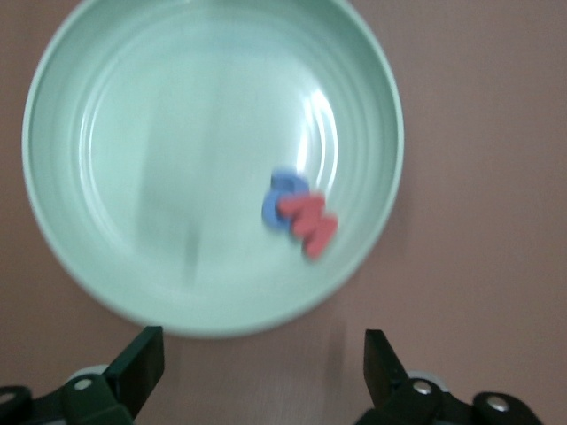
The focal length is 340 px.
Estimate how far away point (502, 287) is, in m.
0.198
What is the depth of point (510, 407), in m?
0.093
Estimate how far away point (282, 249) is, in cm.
19.4
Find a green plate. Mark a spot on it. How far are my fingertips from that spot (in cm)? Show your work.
Where the fingertips would meet: at (264, 346), depth ≈ 16.4 cm
Green plate: at (177, 133), depth ≈ 19.9 cm
Ahead = object depth − fingertip depth = 19.9 − 16.4 = 3.5 cm
Right of the fingertips ≈ -5.3 cm
Down from the fingertips ≈ -11.0 cm
Distance = √(ahead² + right² + down²) = √(3.5² + (-5.3)² + (-11.0)²) = 12.7 cm
